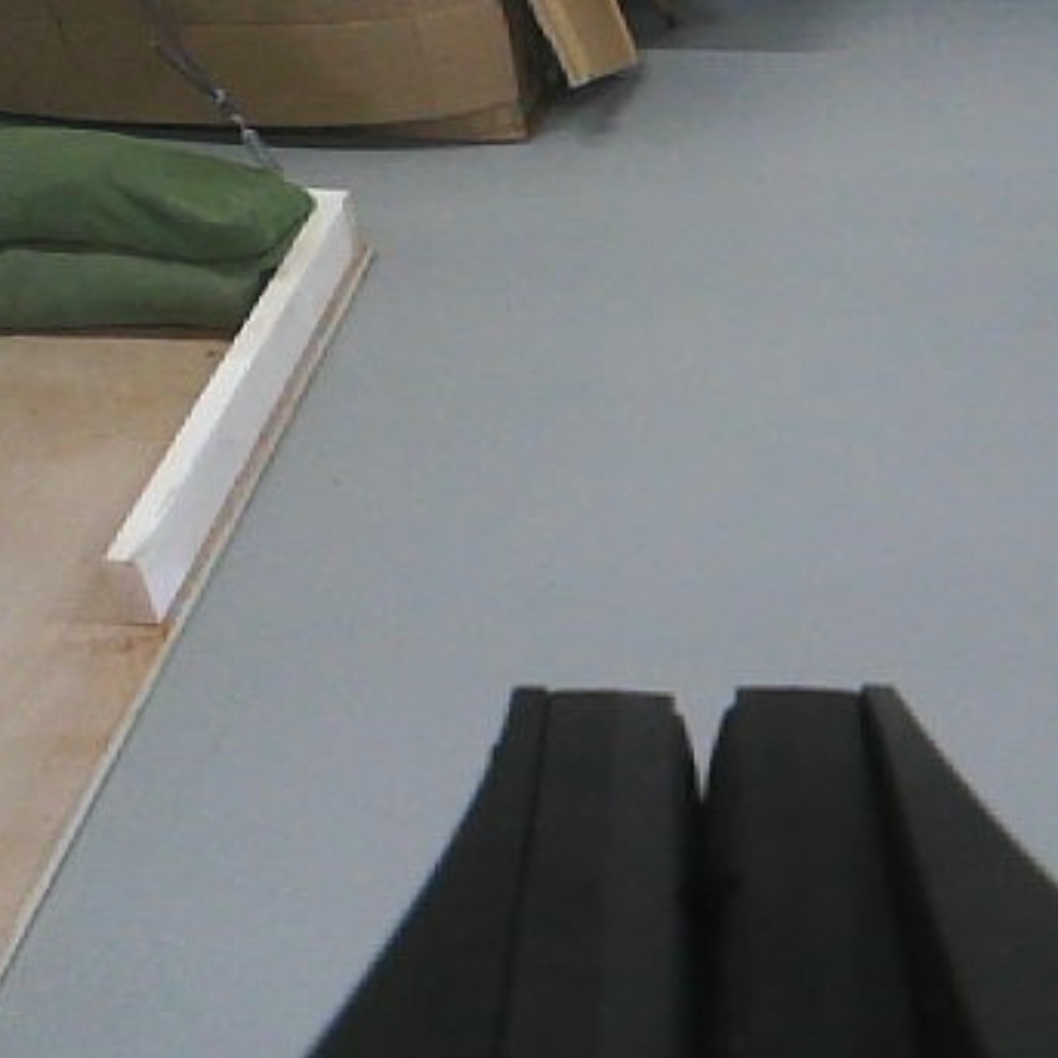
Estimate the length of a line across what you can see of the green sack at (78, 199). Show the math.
True size ≈ 12.7 cm
Edges: (76, 241), (83, 130)
Apparent size = √((83 − 76)² + (241 − 130)²) = 111 px
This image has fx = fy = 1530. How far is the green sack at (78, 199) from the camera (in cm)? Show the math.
Distance from the camera = focal length × true size / apparent size = 1530 × 12.7 / 111 = 175.1 cm
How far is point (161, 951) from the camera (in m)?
1.133
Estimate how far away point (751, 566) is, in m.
1.450
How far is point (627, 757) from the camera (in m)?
0.127
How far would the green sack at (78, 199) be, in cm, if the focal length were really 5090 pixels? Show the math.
Distance from the camera = focal length × true size / apparent size = 5090 × 12.7 / 111 = 582.4 cm
